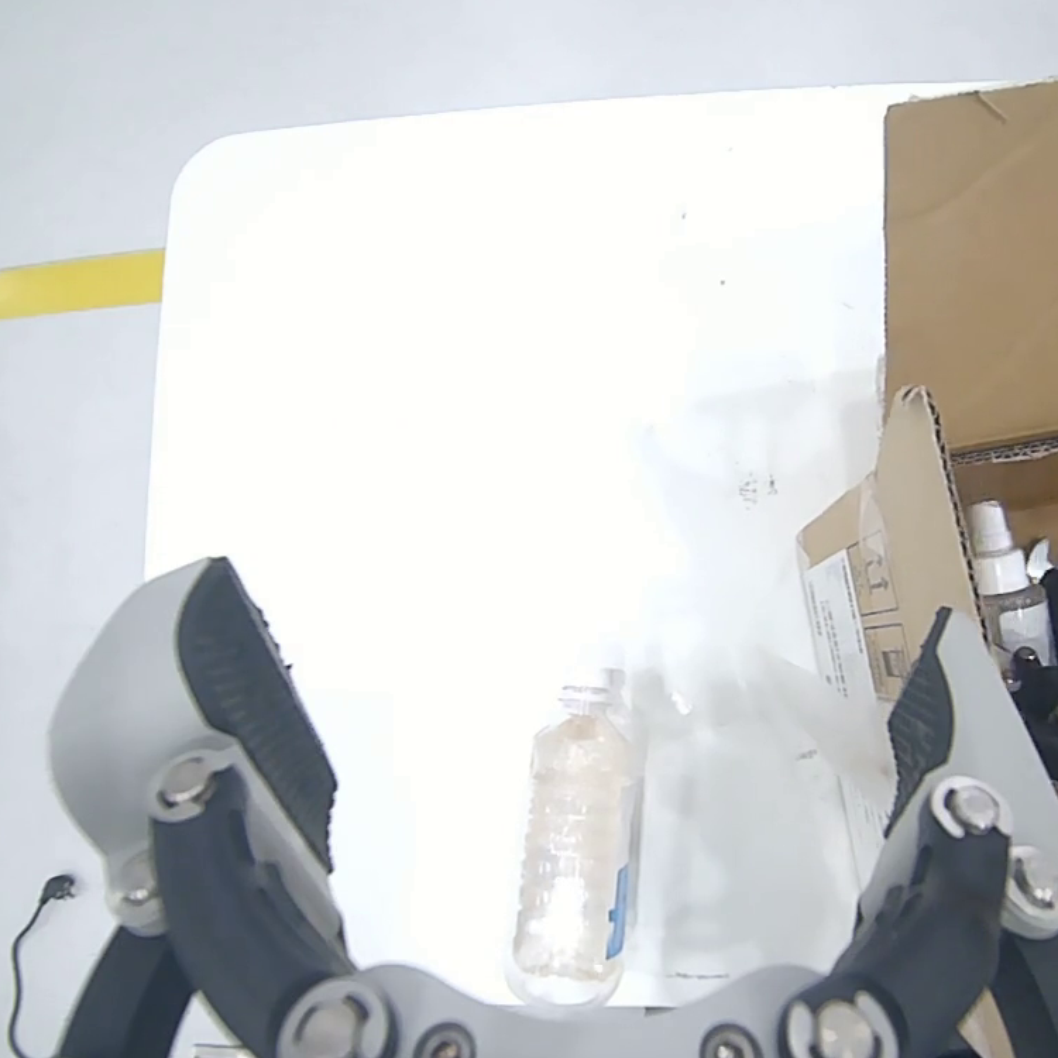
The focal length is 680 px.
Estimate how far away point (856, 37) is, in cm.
115.3
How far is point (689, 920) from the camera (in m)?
0.405
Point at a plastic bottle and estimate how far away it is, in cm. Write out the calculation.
Position in the image: (584, 769)
Edge pixels: (527, 833), (632, 841)
Size in the image = √((632 − 527)² + (841 − 833)²) = 105 px
Actual size ≈ 6.3 cm
Depth = focal length × actual size ÷ size in the image = 680 × 6.3 ÷ 105 = 40.8 cm
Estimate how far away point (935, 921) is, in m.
0.074
